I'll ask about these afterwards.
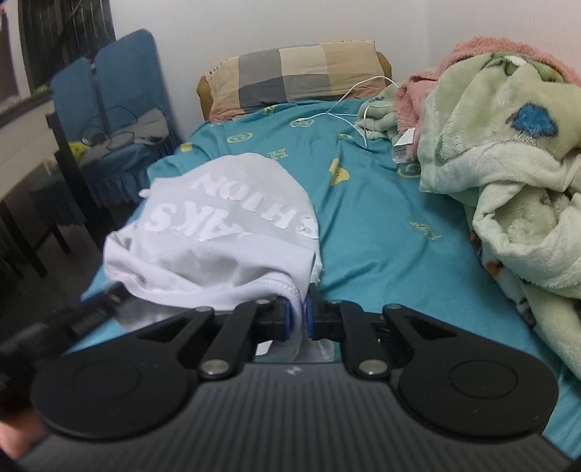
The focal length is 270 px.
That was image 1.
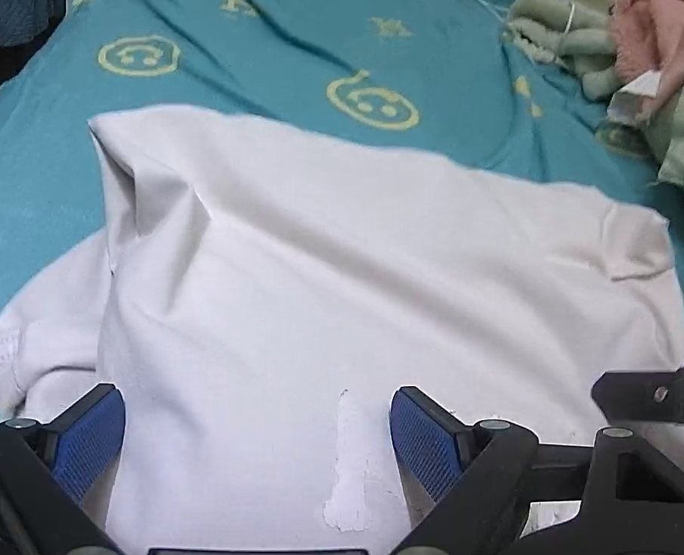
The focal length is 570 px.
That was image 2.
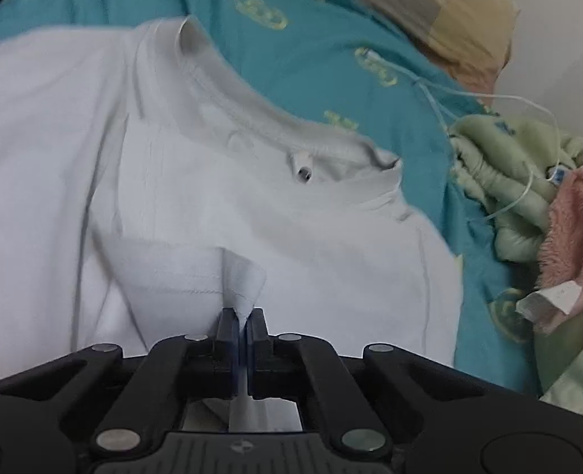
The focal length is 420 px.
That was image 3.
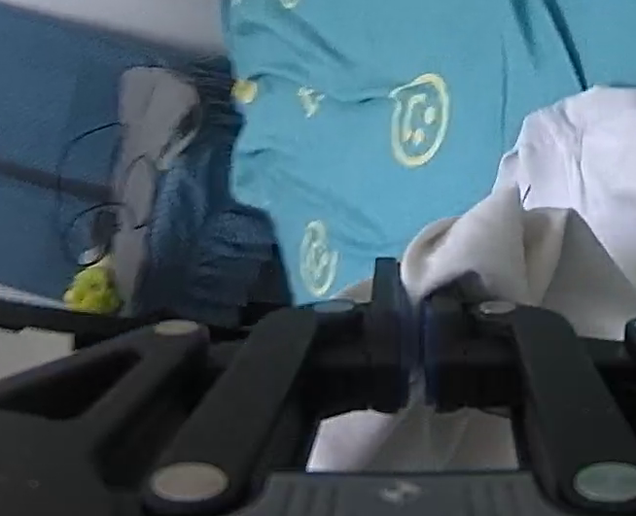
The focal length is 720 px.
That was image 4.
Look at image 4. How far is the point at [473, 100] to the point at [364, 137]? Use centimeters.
15.0

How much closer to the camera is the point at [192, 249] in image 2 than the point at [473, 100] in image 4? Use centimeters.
27.5

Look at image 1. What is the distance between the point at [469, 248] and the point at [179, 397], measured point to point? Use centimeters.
40.1

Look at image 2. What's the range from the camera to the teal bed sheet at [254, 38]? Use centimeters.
47.8

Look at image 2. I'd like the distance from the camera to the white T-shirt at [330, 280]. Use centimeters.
20.2

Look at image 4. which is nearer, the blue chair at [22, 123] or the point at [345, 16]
point at [345, 16]

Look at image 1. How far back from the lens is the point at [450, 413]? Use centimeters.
3.5

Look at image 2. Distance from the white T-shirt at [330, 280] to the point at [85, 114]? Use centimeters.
24.4

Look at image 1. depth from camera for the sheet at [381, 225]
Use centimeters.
37.8

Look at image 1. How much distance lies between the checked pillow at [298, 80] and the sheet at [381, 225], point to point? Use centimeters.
73.9

